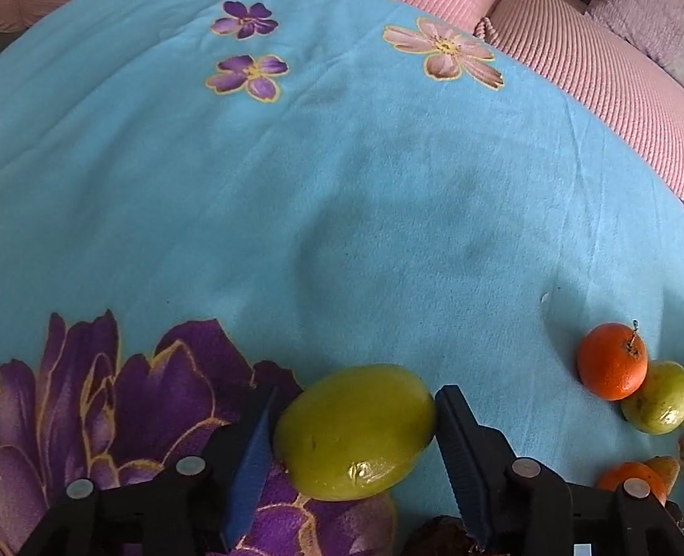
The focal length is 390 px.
### Please identify which of point [681, 247] and point [279, 374] is nearest the camera.
point [279, 374]

### Depth estimate for point [184, 252], please. Report lengths in mm. Just the number.
131

### Between point [351, 538] and point [184, 252], what's the distance (mm)? Just the number.
113

### How far is point [47, 448] from me, looking through this camera (mm)? Just the number.
90

### Tell me the distance from the viewpoint to point [169, 312]. Report lengths in mm. Just the number.
120

### From the viewpoint of this shot, is point [351, 538] under 200 mm away?
yep

### Given 300 mm, is point [364, 81] nearer the camera than that?
yep

